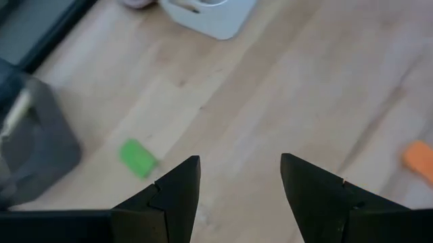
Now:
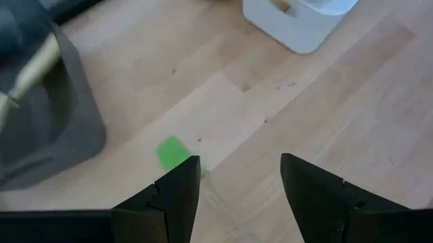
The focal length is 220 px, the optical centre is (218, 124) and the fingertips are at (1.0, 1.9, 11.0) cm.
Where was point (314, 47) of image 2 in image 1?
[234, 31]
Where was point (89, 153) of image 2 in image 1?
[69, 167]
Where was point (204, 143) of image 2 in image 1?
[154, 138]
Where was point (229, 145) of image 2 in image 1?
[173, 136]
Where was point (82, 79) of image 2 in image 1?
[55, 110]
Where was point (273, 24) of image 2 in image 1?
[193, 21]
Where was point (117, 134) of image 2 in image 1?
[89, 147]
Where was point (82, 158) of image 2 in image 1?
[64, 172]
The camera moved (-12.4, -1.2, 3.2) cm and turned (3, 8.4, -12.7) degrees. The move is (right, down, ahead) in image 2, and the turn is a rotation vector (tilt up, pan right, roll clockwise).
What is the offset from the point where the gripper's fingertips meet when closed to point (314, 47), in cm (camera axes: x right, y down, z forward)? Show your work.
Same point in image 1: (234, 31)
Lens distortion: small
With the camera's turn undone = (234, 31) rotated by (-3, -8.4, 12.7) degrees = (220, 47)
Parallax in x = 220 - 314 = -94 px
Pixels from centre = 220 - 218 = 2 px
Depth = (focal length · move right - pixels from centre · move ahead) / parallax = (220 · (-12.4) - 2 · 3.2) / (-94) = (-2728 - 6.4) / (-94) = -2734.4 / (-94) = 29.1 cm
Right of the camera ≈ 12.8 cm
Down from the camera ≈ -10.3 cm
From the fingertips = (right, down, depth) - fingertips = (12.8, -10.3, 29.1) - (1.0, 1.9, 11.0) = (11.8, -12.2, 18.1) cm
Between the fingers? no
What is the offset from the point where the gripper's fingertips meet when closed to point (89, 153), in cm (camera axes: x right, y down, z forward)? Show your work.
Same point in image 1: (69, 167)
Lens distortion: small
With the camera's turn undone = (69, 167) rotated by (-3, -8.4, 12.7) degrees = (7, 143)
Parallax in x = 7 - 89 = -82 px
Pixels from centre = 7 - 218 = -211 px
Depth = (focal length · move right - pixels from centre · move ahead) / parallax = (220 · (-12.4) - (-211) · 3.2) / (-82) = (-2728 - (-675.2)) / (-82) = -2052.8 / (-82) = 25.0 cm
Right of the camera = (x - centre x) · depth / focal length = (89 - 218) · 25.0 / 220 = -14.7 cm
Down from the camera = (y - centre y) · depth / focal length = (153 - 124) · 25.0 / 220 = 3.3 cm
From the fingertips = (right, down, depth) - fingertips = (-14.7, 3.3, 25.0) - (1.0, 1.9, 11.0) = (-15.7, 1.4, 14.0) cm
Between the fingers? no
